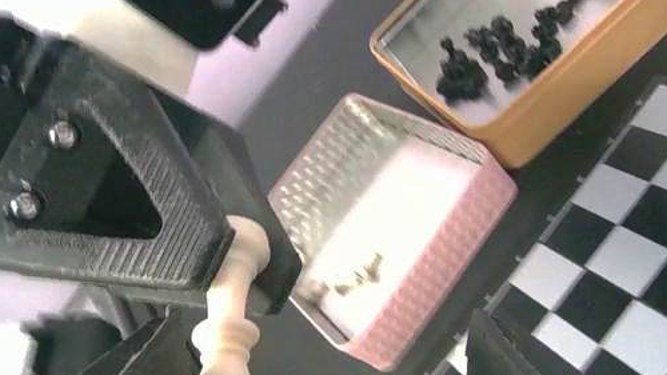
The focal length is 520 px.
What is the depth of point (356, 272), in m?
0.426
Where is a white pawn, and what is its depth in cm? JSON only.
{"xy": [227, 335], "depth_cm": 9.4}
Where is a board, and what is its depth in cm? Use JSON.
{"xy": [630, 284], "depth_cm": 28.4}
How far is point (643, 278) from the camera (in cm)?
28.1
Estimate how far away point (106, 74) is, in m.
0.133
